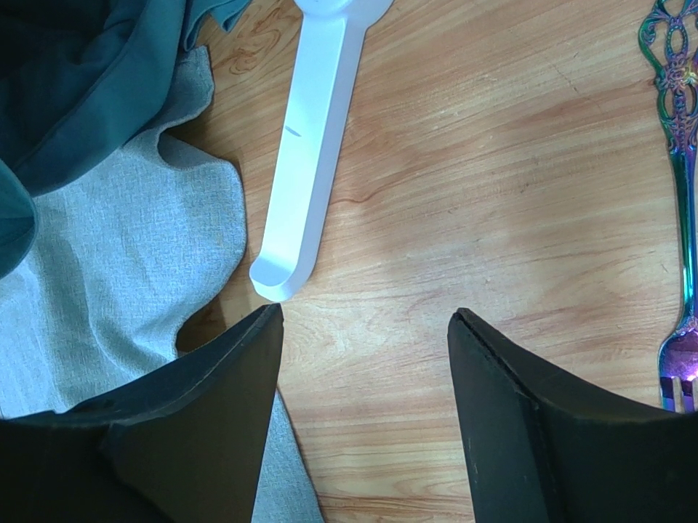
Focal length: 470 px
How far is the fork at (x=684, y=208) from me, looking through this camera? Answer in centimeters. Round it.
It's about 19 cm away.

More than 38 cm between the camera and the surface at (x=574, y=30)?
no

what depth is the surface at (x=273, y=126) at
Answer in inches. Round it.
It's 12 in away.

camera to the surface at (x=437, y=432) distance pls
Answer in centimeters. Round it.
I'd say 26 cm.

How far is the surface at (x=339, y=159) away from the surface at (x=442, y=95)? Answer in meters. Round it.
Straight line: 0.07 m.

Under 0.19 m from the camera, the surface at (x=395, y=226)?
no

